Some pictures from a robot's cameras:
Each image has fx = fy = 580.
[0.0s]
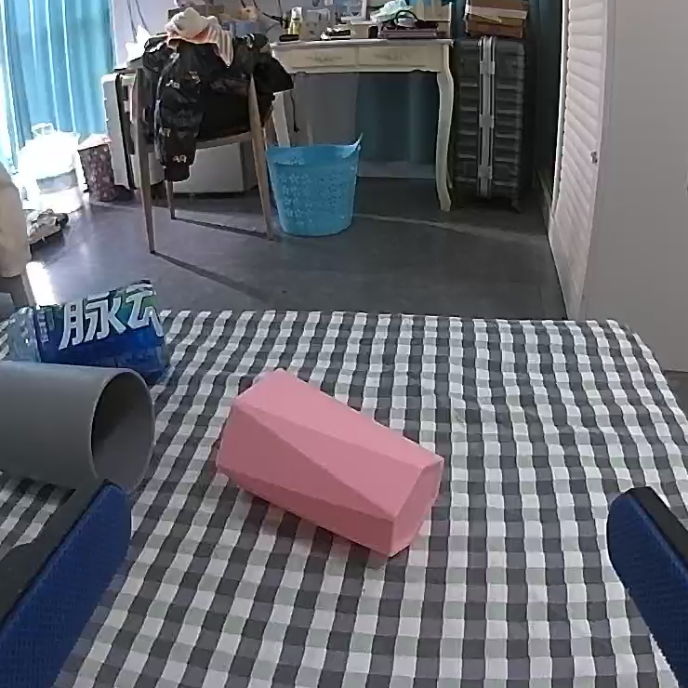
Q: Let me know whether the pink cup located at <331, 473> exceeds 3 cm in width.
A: Yes
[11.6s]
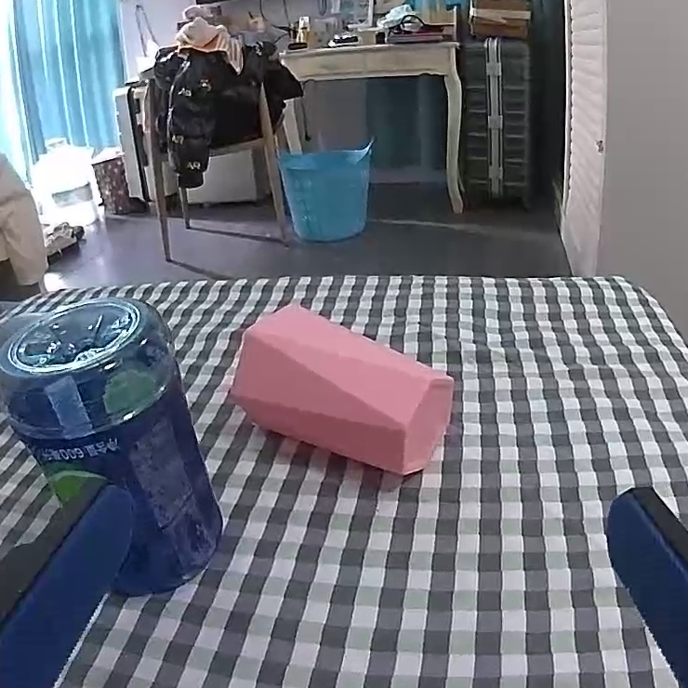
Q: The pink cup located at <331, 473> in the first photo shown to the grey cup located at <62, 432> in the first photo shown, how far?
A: I get 13.8 cm.
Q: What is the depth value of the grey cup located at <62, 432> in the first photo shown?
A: The grey cup located at <62, 432> in the first photo shown sits about 25.6 cm away.
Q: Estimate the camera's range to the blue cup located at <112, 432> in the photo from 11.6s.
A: 17.5 cm, roughly.
